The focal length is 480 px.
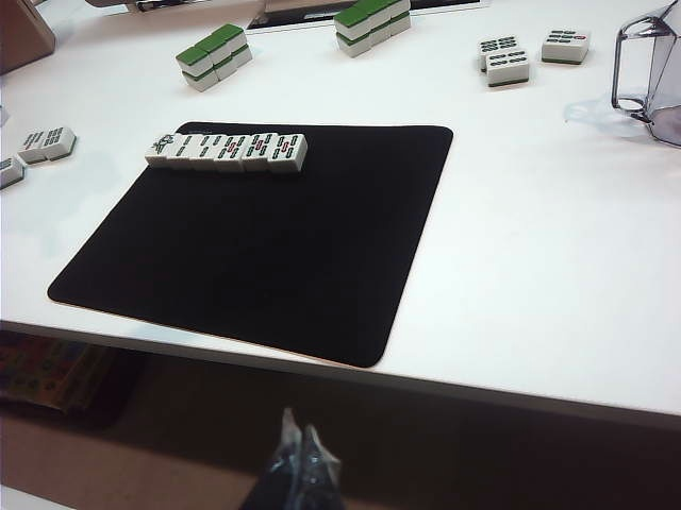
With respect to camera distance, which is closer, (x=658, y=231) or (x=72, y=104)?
(x=658, y=231)

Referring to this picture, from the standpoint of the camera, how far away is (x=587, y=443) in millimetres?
1038

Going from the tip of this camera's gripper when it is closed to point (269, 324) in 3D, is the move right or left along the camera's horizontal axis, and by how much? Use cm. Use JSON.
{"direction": "left", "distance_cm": 5.6}

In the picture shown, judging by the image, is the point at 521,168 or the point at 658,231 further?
the point at 521,168

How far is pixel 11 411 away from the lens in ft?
4.703

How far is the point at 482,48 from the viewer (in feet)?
1.851

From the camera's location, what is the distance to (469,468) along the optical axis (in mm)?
1057

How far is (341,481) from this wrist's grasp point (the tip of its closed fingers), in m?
1.110

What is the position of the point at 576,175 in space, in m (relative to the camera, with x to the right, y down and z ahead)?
(0.207, -0.070, 0.438)

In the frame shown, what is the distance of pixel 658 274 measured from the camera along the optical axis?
35.9 cm

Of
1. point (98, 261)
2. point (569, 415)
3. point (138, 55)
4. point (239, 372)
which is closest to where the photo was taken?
point (569, 415)

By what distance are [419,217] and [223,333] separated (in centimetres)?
20.3

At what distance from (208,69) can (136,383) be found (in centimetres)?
102.2

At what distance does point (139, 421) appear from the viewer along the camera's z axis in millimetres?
1310

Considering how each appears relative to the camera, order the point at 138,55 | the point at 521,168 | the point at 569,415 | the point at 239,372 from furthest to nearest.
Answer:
1. the point at 239,372
2. the point at 138,55
3. the point at 521,168
4. the point at 569,415

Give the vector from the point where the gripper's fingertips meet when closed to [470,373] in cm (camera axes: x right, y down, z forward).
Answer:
(9.7, 4.8, 24.8)

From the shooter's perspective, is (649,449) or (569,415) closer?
(569,415)

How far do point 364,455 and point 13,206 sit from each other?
0.866 m

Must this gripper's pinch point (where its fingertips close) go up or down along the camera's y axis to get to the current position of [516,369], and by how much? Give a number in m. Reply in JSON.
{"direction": "down", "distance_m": 0.044}

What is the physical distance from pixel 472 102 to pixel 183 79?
1.474 feet

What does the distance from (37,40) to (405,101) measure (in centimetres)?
78.9

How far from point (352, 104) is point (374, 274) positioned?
0.884 ft

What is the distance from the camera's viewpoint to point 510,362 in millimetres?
343

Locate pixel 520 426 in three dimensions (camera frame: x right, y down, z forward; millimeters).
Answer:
(391, 389, 1091)

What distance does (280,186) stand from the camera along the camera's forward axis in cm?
52.2

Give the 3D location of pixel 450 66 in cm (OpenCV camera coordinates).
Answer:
(12.8, -23.0, 59.8)

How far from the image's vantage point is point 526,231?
0.413 metres
